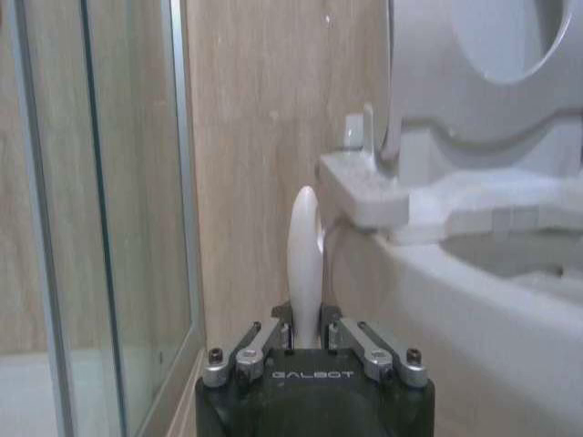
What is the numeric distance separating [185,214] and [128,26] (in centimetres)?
34.7

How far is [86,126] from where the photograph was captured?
1.315 ft

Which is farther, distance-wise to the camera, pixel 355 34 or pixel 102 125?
pixel 355 34

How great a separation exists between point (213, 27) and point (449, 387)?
789 millimetres

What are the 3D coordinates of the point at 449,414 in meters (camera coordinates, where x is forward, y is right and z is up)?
(0.336, 0.179, -0.165)

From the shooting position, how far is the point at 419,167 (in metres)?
0.494

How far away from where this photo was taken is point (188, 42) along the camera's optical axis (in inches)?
30.61

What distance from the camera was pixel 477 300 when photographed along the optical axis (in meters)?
0.302

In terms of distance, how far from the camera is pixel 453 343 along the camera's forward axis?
0.327 metres

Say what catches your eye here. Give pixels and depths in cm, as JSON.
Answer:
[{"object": "toilet brush", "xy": [303, 264], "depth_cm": 17.2}]

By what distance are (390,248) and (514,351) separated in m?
0.193

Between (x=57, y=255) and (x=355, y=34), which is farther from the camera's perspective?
(x=355, y=34)

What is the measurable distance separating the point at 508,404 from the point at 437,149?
1.033 feet

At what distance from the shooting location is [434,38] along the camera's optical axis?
18.15 inches

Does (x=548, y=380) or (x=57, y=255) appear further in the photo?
(x=57, y=255)

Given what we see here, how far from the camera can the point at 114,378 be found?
1.594 feet

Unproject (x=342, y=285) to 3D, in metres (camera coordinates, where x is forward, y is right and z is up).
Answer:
(0.601, 0.100, -0.095)

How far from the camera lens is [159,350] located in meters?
0.674
